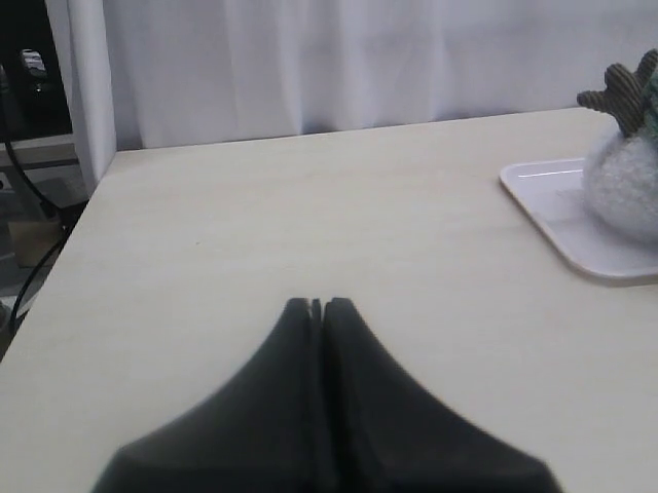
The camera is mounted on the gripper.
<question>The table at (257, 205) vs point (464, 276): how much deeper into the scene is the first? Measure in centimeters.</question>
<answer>about 12.1 centimetres</answer>
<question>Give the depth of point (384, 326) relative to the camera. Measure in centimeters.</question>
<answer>about 38.1 centimetres</answer>
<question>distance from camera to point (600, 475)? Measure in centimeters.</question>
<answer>about 27.6 centimetres</answer>
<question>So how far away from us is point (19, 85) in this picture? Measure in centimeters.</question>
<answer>about 75.3 centimetres</answer>
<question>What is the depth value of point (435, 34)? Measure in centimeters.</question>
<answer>about 64.5 centimetres</answer>
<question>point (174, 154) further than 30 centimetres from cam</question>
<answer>yes</answer>
